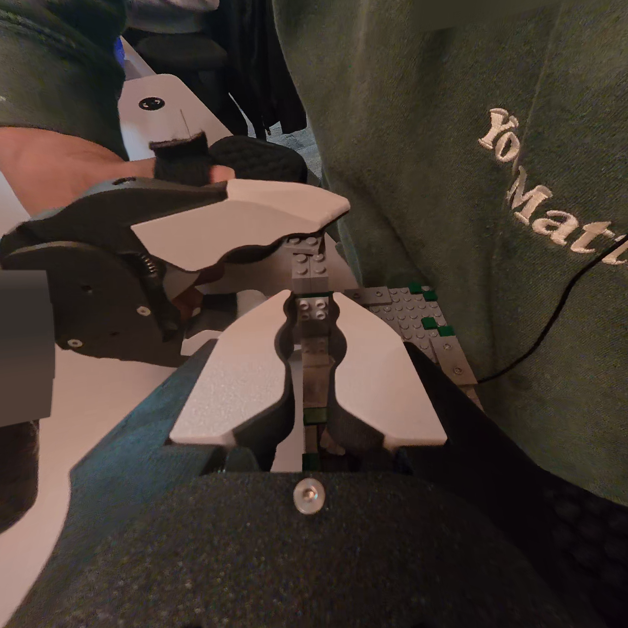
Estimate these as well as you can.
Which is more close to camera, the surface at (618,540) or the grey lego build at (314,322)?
The grey lego build at (314,322).
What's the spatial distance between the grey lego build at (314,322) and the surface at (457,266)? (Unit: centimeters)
9.3 centimeters.
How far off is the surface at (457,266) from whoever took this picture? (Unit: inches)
6.2 inches.
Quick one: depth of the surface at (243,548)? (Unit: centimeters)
4.2 centimeters.
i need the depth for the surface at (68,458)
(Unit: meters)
0.182 meters.
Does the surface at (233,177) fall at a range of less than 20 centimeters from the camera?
Yep.
